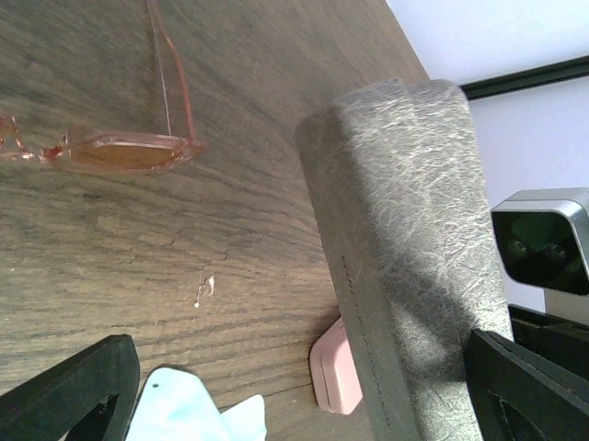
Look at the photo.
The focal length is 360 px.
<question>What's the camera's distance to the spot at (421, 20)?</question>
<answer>Approx. 0.614 m.</answer>
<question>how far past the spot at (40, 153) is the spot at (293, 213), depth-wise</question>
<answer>Approx. 0.160 m.</answer>
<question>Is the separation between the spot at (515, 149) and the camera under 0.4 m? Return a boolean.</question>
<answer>False</answer>
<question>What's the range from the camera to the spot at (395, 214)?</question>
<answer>Approx. 0.085 m.</answer>
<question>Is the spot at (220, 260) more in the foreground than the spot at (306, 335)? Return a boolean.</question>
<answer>True</answer>
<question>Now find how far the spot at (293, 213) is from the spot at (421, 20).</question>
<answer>Approx. 0.497 m.</answer>
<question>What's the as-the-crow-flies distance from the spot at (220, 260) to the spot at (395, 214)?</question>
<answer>Approx. 0.183 m.</answer>
